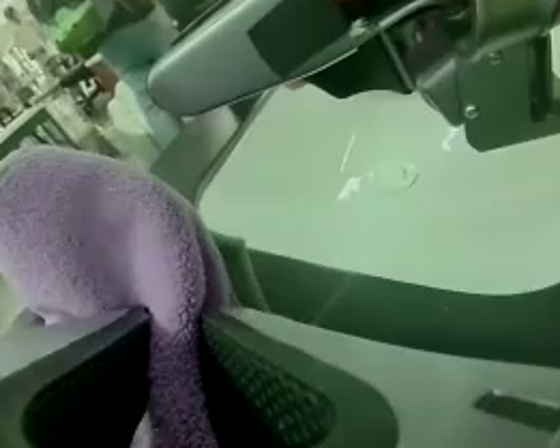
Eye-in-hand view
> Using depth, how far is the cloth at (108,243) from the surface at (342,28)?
I'd say 10.4 cm.
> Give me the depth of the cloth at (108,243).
Around 9.8 cm.
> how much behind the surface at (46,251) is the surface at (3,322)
Approximately 137.9 cm.
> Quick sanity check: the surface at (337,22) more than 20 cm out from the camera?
No
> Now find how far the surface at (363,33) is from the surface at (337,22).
Just about 1.0 cm.
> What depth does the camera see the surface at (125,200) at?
Around 9.9 cm.
